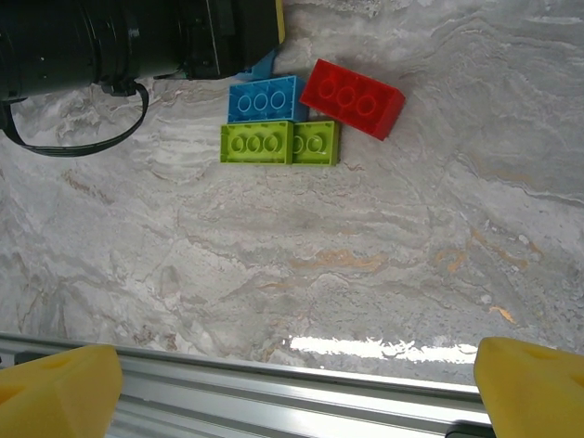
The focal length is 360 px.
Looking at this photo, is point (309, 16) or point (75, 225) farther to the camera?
point (75, 225)

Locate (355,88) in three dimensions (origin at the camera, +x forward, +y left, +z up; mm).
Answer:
(237, -41, 85)

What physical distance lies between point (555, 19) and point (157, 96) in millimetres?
336

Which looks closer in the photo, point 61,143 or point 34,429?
point 34,429

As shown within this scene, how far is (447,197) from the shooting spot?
0.228 m

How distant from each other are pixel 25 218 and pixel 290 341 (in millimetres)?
477

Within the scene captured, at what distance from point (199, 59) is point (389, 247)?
0.173 meters

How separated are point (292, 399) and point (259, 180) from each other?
18.3cm

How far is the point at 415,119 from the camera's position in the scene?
0.781 feet

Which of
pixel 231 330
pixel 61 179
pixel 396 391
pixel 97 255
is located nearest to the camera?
pixel 396 391

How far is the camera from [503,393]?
0.269 feet

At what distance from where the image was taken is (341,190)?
0.876 feet

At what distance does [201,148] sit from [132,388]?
11.09 inches

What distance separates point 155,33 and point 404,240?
199 mm

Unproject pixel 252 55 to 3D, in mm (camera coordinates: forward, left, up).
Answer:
(244, 27, 111)

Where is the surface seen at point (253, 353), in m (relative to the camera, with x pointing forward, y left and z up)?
(0.311, 0.033, -0.116)

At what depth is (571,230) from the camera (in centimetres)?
19.5

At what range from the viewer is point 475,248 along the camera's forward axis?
0.219m

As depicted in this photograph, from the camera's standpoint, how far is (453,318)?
8.91 inches

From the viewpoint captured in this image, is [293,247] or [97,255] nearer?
[293,247]

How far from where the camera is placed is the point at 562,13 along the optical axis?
196 millimetres

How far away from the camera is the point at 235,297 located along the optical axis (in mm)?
321

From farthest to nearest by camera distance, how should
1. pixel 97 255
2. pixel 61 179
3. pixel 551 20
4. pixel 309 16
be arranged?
1. pixel 61 179
2. pixel 97 255
3. pixel 309 16
4. pixel 551 20
